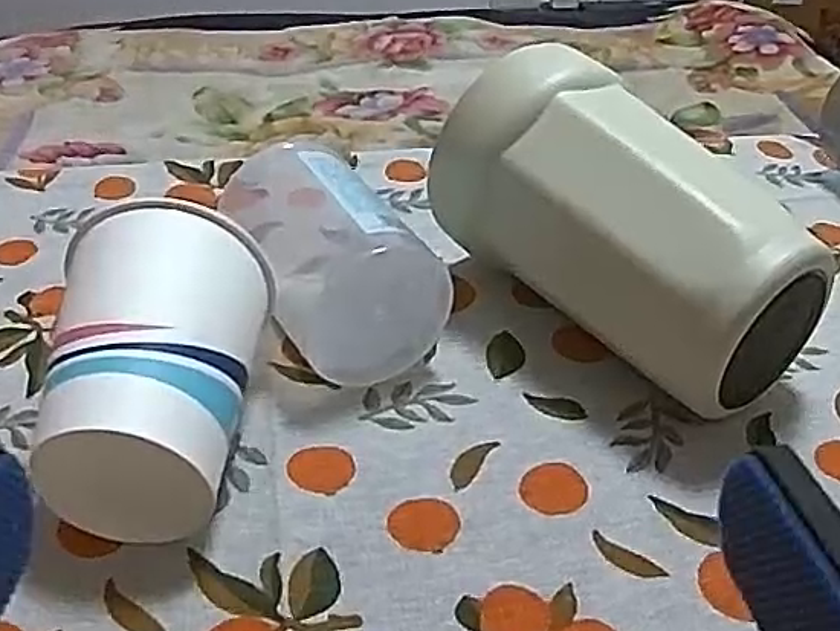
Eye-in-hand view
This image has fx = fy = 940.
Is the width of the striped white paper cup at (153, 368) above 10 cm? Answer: No
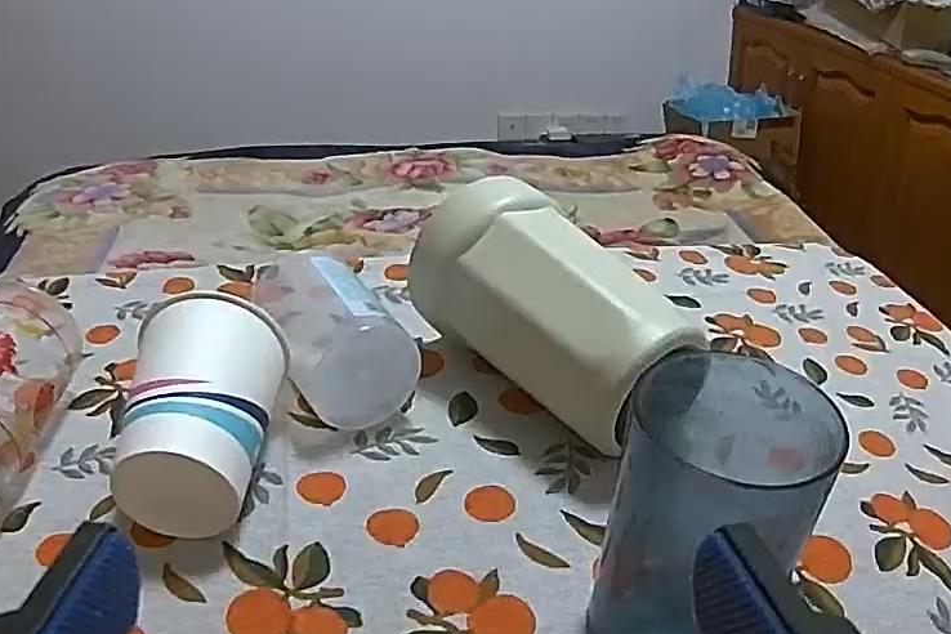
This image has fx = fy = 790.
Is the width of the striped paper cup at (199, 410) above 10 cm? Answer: No
